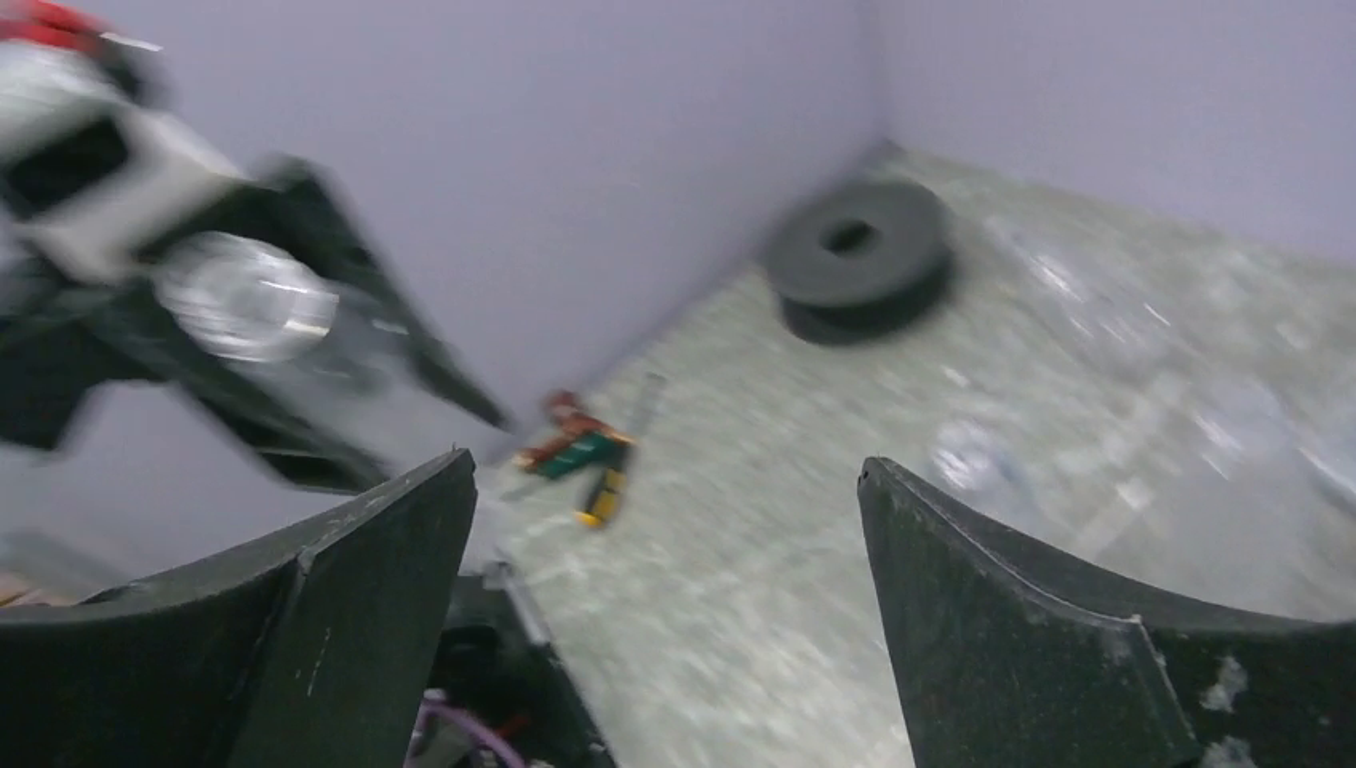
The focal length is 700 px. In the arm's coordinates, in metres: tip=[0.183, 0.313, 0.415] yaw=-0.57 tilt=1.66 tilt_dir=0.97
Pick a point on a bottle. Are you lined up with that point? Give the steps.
Bottle: pixel (327, 375)
Going straight down, the gripper lands: below the picture
Offset right in the picture: about -0.128 m
Offset up in the picture: about 0.076 m
Picture right, in the arm's axes = (cos(yaw), sin(yaw)) = (cos(-0.57), sin(-0.57)) = (0.842, -0.540)
Picture up, in the arm's axes = (-sin(yaw), cos(yaw)) = (0.540, 0.842)
Move = offset right * picture right + offset up * picture up = -0.128 * (0.842, -0.540) + 0.076 * (0.540, 0.842) = (-0.067, 0.133) m
Goal = tip + move = (0.183, 0.313) + (-0.067, 0.133) = (0.116, 0.446) m
Length of the move = sqrt((-0.067)^2 + 0.133^2) = 0.149 m
Lined up (within 0.02 m)? 0.149 >= 0.02, so no
